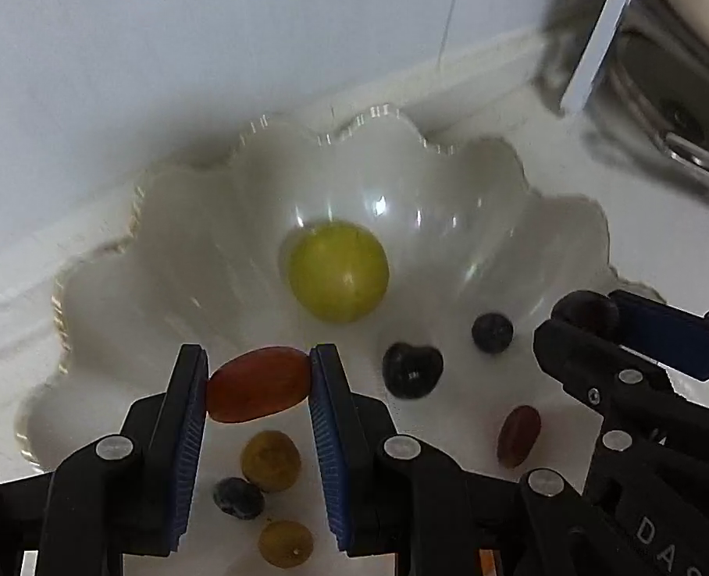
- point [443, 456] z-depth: 0.080 m
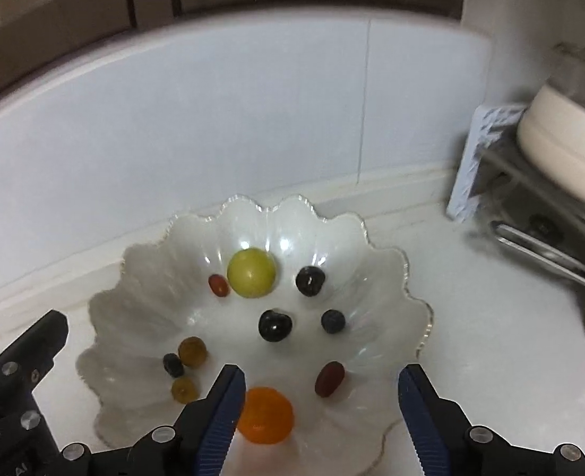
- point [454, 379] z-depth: 0.249 m
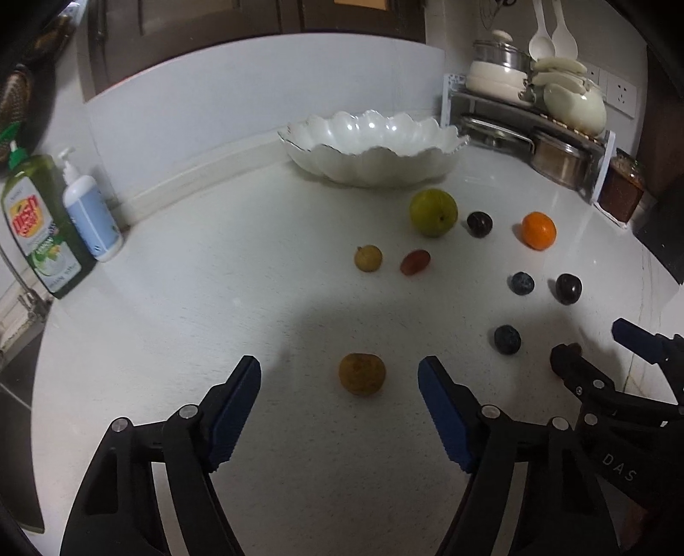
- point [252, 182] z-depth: 0.379 m
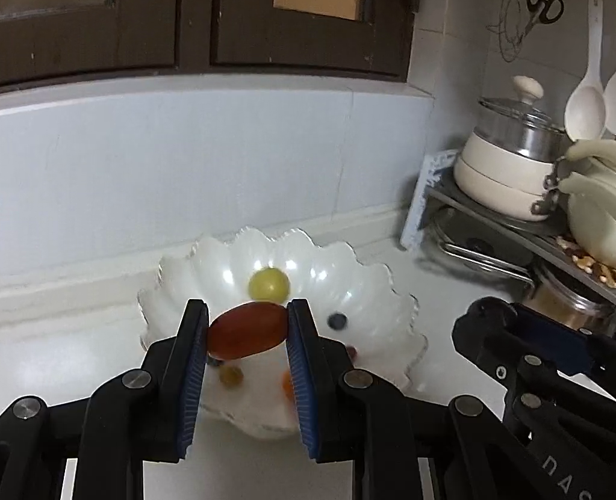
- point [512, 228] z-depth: 0.448 m
